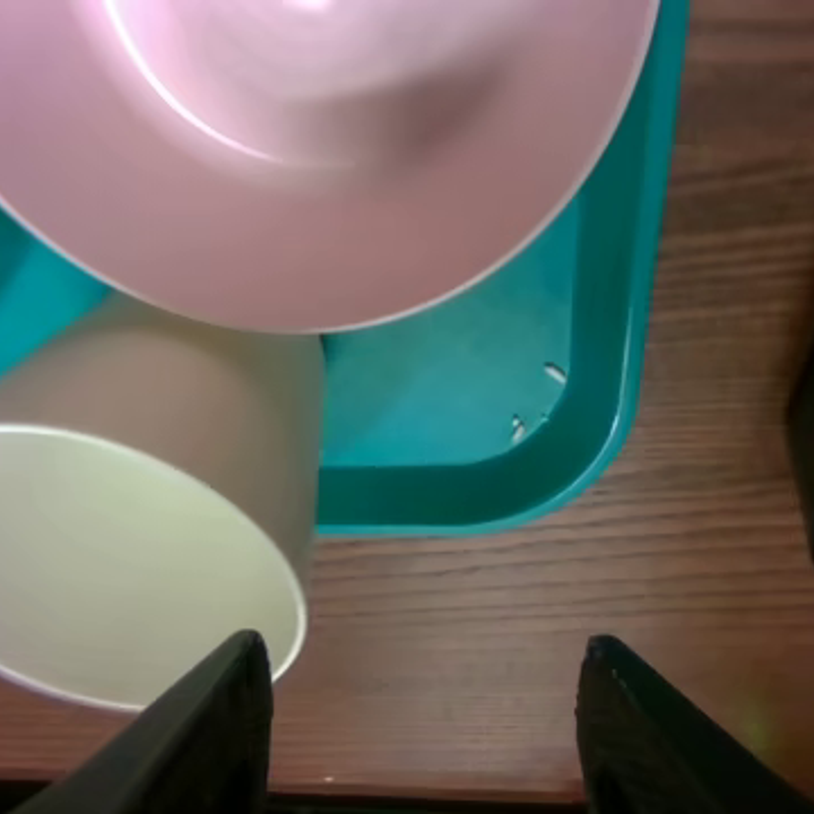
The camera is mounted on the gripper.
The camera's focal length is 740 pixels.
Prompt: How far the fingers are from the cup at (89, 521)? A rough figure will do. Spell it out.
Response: Ten centimetres.

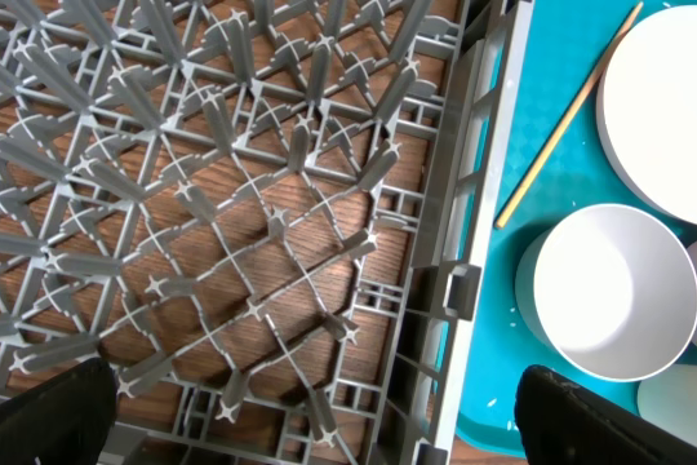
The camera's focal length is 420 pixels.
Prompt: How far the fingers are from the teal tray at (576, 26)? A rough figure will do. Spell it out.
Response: Forty centimetres.

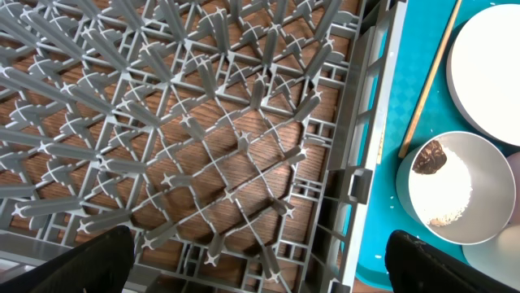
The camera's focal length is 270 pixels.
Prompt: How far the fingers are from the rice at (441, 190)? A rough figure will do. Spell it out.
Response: Thirty-one centimetres.

